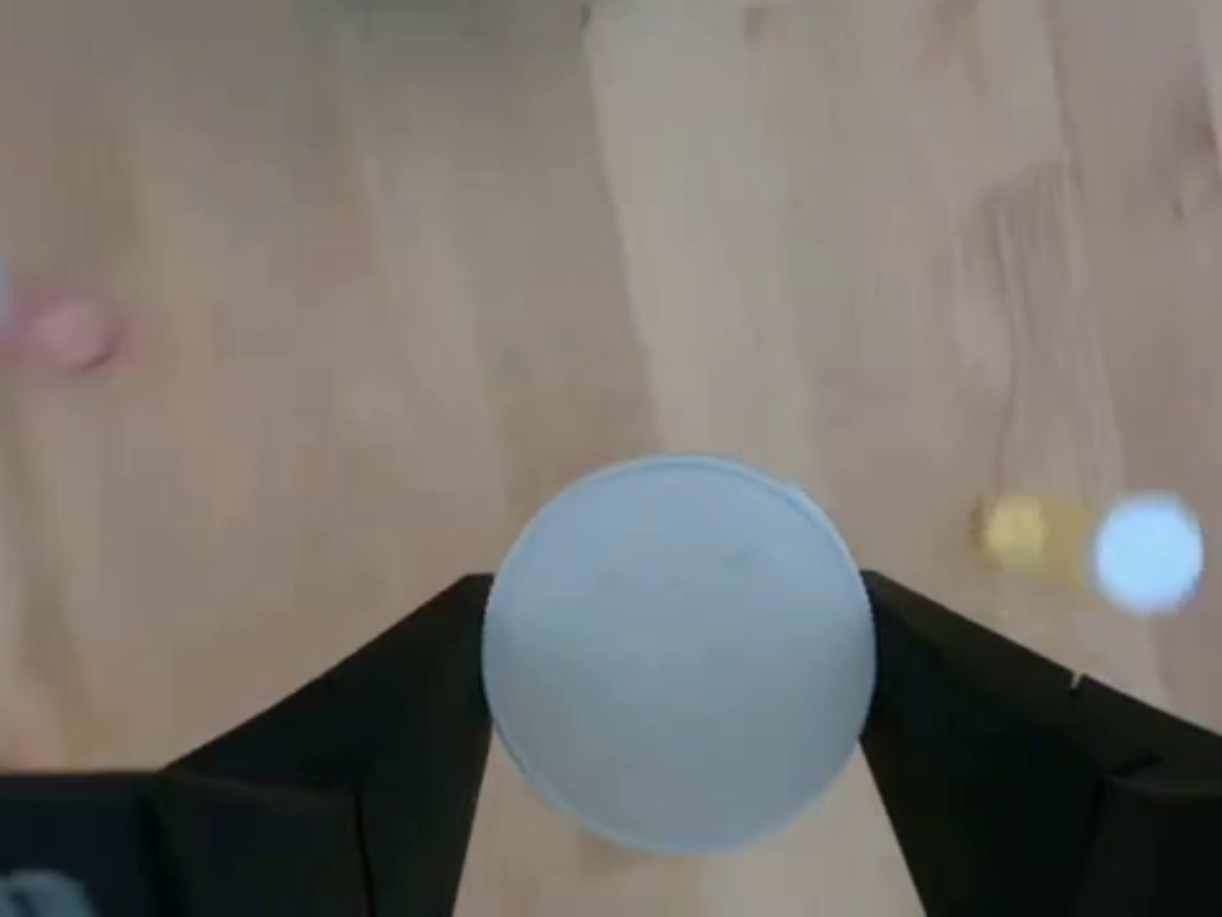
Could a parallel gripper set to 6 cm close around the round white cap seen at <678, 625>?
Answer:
yes
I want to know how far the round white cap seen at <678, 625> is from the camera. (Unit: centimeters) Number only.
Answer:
9.0
